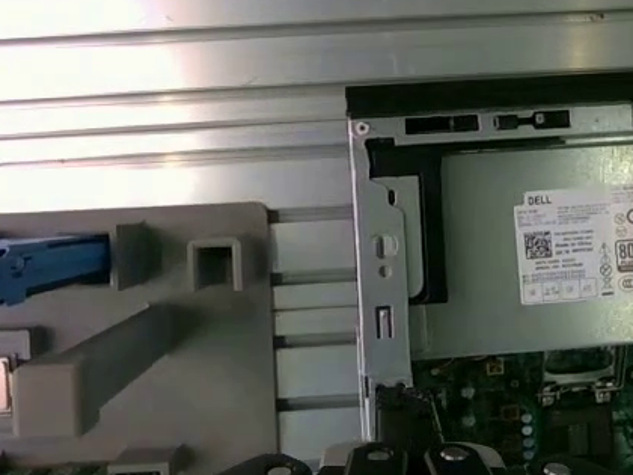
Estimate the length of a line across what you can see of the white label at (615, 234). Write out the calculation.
True span: about 4.1 cm
Edges: (612, 187), (621, 296)
Span in pixels = sqrt((621 - 612)^2 + (296 - 187)^2) = 109 px
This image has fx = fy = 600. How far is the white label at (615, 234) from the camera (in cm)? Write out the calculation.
Depth = focal length * true span / span in pixels = 600 * 4.1 / 109 = 22.6 cm
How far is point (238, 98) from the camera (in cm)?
38.1
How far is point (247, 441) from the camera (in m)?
0.367
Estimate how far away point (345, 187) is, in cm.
38.0
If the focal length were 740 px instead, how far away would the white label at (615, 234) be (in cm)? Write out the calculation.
Depth = focal length * true span / span in pixels = 740 * 4.1 / 109 = 27.8 cm
